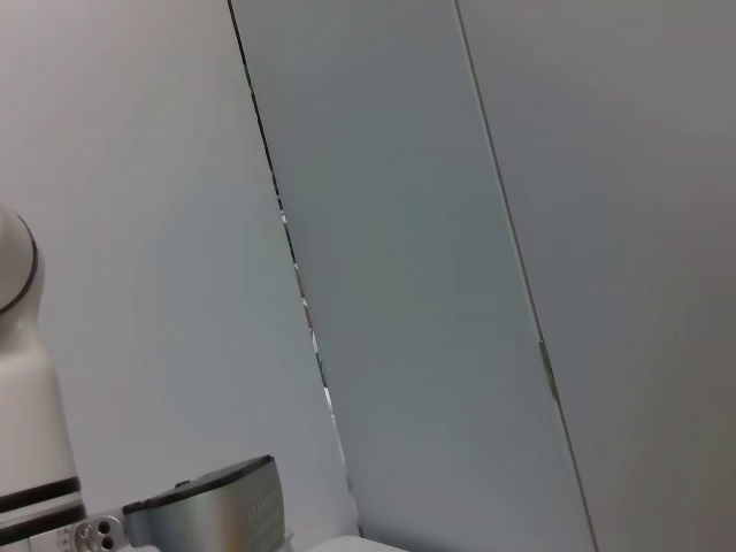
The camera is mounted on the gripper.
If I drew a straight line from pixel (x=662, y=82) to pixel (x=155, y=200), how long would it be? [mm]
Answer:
576 mm
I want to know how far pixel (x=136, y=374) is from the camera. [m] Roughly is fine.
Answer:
0.77 m
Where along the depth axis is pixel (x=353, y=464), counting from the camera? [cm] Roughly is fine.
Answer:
87 cm
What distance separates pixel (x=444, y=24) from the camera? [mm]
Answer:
579 mm
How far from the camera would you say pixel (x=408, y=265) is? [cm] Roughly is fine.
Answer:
69 cm
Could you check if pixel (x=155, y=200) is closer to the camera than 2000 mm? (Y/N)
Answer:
Y
